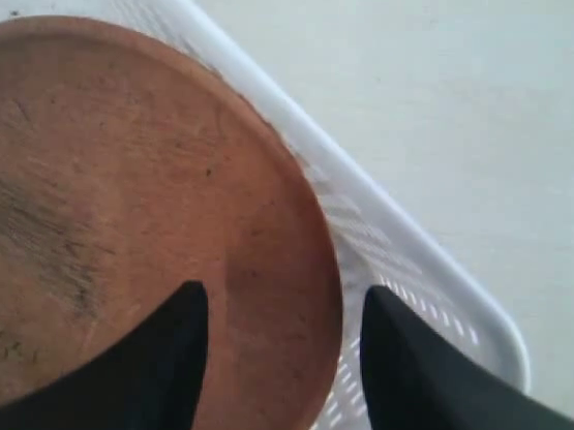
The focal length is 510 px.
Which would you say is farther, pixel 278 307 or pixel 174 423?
pixel 278 307

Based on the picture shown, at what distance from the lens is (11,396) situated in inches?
6.94

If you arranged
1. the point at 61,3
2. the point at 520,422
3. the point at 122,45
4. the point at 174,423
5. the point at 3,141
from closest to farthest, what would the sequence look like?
the point at 520,422
the point at 174,423
the point at 122,45
the point at 3,141
the point at 61,3

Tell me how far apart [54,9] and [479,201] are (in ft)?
0.566

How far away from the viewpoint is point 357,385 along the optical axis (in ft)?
0.520

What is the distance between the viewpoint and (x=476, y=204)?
0.629ft

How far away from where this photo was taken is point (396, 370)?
0.093 metres

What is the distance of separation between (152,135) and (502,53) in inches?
5.20

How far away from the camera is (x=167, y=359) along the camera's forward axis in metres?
0.084

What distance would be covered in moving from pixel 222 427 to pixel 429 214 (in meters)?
0.103

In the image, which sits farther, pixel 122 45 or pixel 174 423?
pixel 122 45

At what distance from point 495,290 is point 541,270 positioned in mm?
18

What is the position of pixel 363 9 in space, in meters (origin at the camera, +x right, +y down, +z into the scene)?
(0.028, -0.076, 0.187)

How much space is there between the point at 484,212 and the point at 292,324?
0.092m

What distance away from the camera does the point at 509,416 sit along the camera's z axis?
69mm

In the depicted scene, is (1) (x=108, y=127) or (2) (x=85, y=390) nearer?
(2) (x=85, y=390)

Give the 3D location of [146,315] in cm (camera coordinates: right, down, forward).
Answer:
(-4.4, 3.1, 15.9)

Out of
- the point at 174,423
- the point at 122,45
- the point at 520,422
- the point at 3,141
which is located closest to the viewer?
the point at 520,422

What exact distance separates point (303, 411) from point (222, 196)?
65mm

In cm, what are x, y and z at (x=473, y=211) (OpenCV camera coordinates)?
(6.9, -0.1, 19.2)

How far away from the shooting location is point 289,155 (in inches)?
4.94

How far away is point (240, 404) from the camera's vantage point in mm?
156

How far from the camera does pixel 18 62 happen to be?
0.136 m
